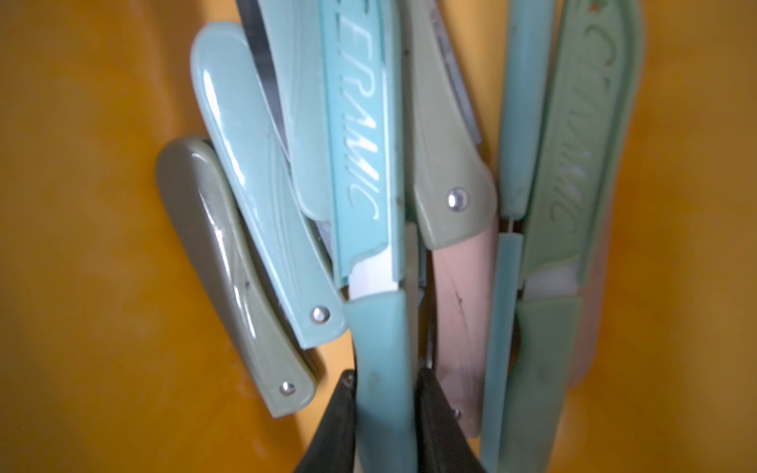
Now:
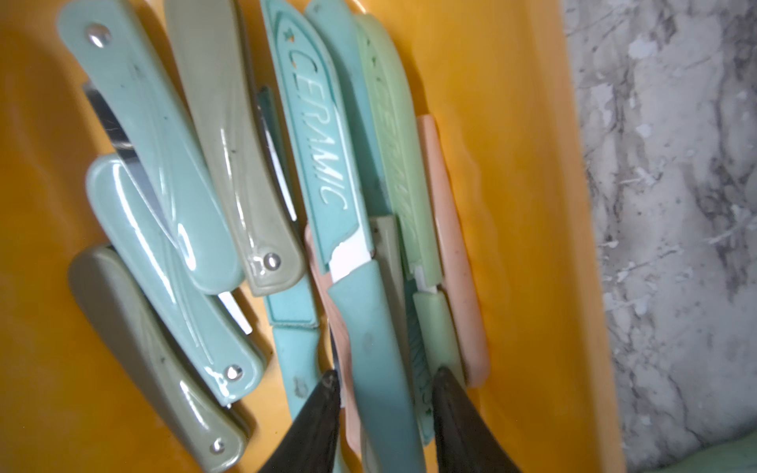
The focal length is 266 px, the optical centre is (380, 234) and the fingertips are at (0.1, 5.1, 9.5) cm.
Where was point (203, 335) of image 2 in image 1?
[295, 265]
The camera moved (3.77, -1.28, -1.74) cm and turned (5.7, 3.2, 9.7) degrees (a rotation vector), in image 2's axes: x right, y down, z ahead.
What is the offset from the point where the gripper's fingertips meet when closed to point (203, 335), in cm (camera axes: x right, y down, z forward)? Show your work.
Match in image 1: (295, 265)
Lens distortion: small
Corrected for the turn = (295, 265) rotated by (-5.7, -3.2, -9.7) degrees = (286, 309)
Parallax in x = 286 - 203 = 83 px
Pixels from centre = 286 - 380 = -94 px
Depth = (focal length × move right - pixels from centre × move ahead) / parallax = (266 × 3.77 - (-94) × (-1.74)) / 83 = (1002.82 - 163.56) / 83 = 839.26 / 83 = 10.1 cm
Right of the camera ≈ -6.7 cm
Down from the camera ≈ 3.6 cm
From the fingertips = (right, down, depth) - fingertips = (-6.7, 3.6, 10.1) - (0.1, 5.1, 9.5) = (-6.8, -1.5, 0.6) cm
Between the fingers? no
